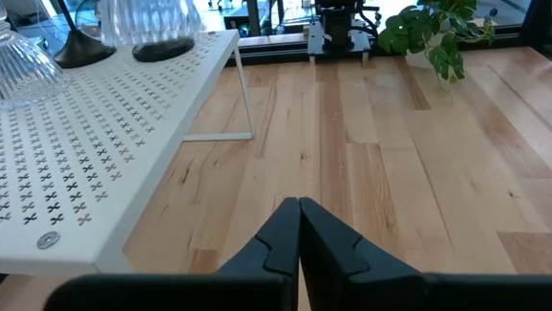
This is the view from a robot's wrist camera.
How far is the spot at pixel x=345, y=254 from where the picture was taken? Measure in metres. Answer: 0.066
The spot at pixel x=198, y=59 — depth? Measure in metres. Answer: 0.319
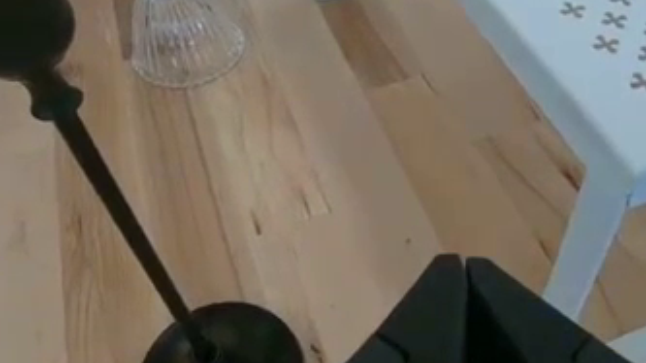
How far is the spot at pixel x=165, y=197 from where the picture was taken? Measure in metres. Answer: 0.337
The spot at pixel x=80, y=350 — depth? Measure in metres. Answer: 0.287
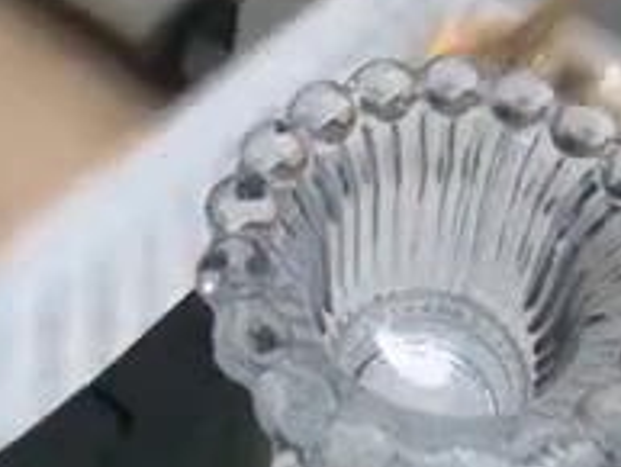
How far is the spot at pixel x=1, y=252 from where the picture was taken? Measure in metres. Answer: 0.237
The spot at pixel x=468, y=252 — depth? Measure in metres. Answer: 0.100
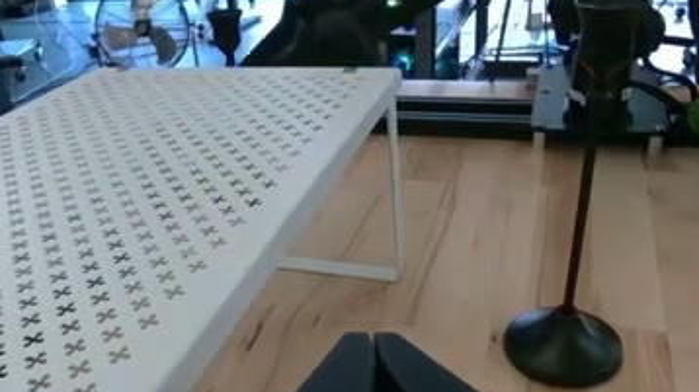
How far is the spot at pixel x=494, y=303 from where the picture was taken? Measure in metres. Answer: 0.451
The spot at pixel x=334, y=227 — depth? Measure in metres. Answer: 0.566
